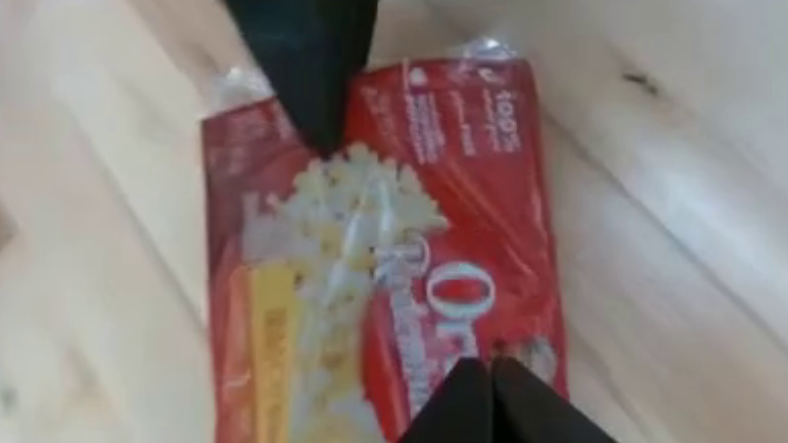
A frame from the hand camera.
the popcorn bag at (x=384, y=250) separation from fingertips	6.1 centimeters
